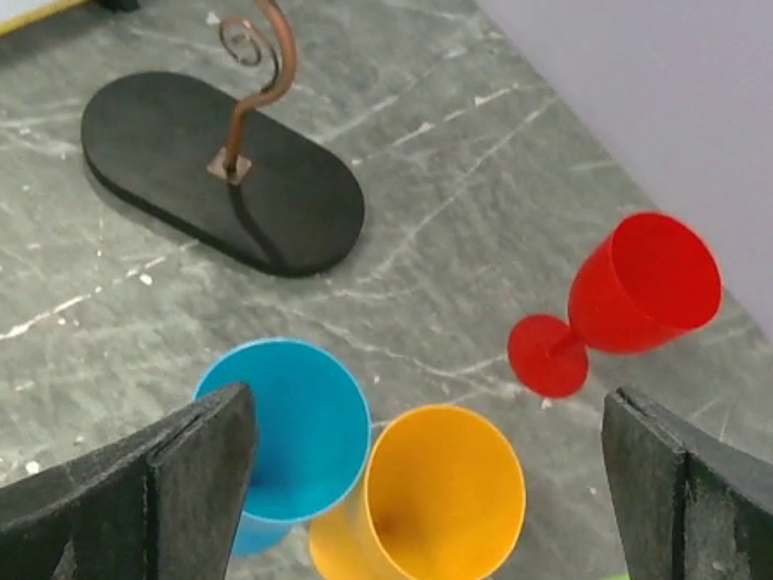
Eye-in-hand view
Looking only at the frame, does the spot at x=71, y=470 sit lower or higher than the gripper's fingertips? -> Lower
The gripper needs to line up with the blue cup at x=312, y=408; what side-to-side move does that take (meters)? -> Left: 0.074 m
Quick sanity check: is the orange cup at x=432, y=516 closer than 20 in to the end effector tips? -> Yes
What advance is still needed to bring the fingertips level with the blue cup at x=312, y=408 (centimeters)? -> 11.2 cm
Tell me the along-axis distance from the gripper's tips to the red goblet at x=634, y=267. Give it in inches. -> 9.9 in
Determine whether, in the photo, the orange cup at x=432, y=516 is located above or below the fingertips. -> Below
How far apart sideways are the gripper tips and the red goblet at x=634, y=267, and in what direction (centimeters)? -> Right: 12.9 cm
